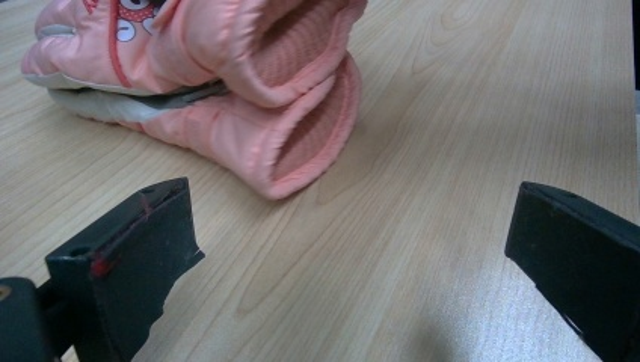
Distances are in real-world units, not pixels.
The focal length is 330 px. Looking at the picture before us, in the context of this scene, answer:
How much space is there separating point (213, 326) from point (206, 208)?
0.057m

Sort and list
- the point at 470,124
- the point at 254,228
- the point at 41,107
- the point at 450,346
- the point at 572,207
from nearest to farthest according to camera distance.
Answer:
the point at 572,207
the point at 450,346
the point at 254,228
the point at 470,124
the point at 41,107

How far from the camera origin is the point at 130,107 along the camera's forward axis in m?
0.182

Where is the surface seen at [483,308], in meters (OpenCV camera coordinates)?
(0.060, 0.047, 0.119)

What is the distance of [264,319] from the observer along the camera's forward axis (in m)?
0.121

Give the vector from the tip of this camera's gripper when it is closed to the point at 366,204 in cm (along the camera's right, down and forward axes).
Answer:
(1.2, 0.3, 4.1)

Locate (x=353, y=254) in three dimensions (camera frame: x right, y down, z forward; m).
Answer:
(0.014, 0.030, 0.137)

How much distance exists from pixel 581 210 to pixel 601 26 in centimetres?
28.7

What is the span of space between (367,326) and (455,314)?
0.032m

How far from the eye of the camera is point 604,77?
8.42 inches

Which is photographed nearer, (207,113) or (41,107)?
(207,113)

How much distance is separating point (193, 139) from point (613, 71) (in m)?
0.270

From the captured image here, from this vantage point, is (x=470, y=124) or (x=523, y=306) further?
(x=470, y=124)

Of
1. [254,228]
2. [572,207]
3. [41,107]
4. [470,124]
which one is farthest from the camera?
[41,107]

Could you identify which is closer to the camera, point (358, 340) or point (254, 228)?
point (358, 340)

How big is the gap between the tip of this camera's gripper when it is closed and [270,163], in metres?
0.044

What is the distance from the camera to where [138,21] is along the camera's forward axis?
15.5 centimetres

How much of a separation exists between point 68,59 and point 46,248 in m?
0.094

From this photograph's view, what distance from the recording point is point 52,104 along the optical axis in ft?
0.745

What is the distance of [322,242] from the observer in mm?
142

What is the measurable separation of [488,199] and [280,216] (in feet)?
0.319

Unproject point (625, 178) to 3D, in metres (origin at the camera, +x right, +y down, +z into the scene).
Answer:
(0.147, -0.001, 0.156)

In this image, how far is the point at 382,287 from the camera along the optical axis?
12.7 cm

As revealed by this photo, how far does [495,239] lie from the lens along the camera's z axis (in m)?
0.138

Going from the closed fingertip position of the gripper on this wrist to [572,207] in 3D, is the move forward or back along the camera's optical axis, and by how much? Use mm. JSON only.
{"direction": "back", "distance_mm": 42}

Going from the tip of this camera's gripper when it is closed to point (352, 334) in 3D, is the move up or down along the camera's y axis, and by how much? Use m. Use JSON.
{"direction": "down", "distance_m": 0.047}

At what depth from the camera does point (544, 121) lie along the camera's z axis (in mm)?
187
